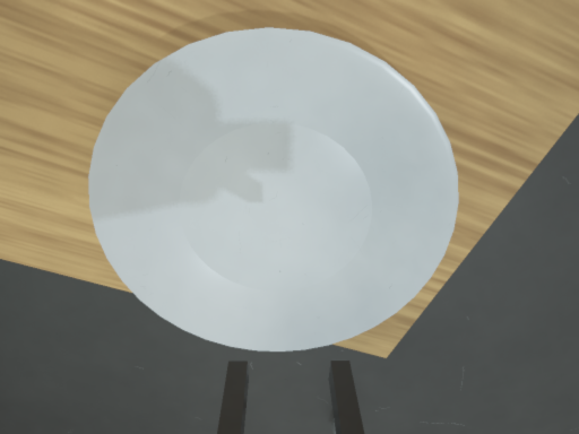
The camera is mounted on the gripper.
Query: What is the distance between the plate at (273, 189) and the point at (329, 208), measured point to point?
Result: About 4 cm
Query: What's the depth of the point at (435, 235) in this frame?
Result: About 20 cm
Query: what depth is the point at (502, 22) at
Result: About 16 cm
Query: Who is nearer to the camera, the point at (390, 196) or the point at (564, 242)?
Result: The point at (390, 196)
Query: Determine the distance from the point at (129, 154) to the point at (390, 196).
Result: About 14 cm
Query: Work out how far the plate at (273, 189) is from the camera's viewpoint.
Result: About 20 cm
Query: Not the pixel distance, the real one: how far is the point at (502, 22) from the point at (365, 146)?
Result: About 8 cm
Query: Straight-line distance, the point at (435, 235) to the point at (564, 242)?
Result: About 10 cm
